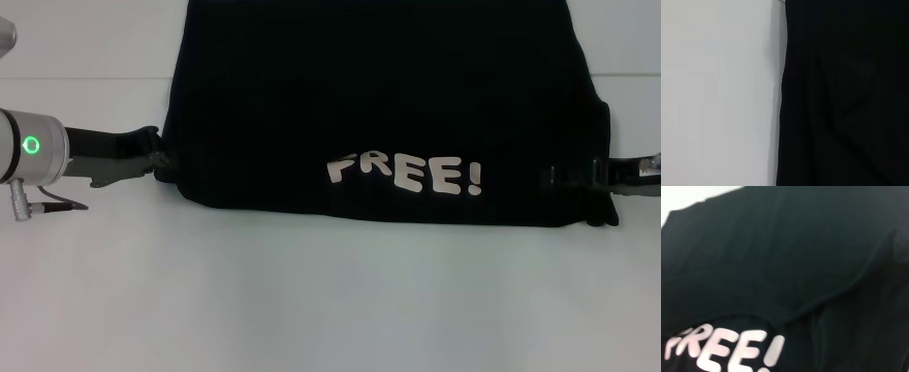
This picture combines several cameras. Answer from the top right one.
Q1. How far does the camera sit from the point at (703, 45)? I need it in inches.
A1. 10.1 in

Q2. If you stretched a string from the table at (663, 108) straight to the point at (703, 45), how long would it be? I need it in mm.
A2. 43 mm

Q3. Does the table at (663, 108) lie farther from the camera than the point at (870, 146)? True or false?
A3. False

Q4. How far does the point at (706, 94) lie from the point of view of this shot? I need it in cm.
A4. 24.4 cm

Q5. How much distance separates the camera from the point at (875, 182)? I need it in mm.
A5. 268 mm

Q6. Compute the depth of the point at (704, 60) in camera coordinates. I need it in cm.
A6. 25.3 cm

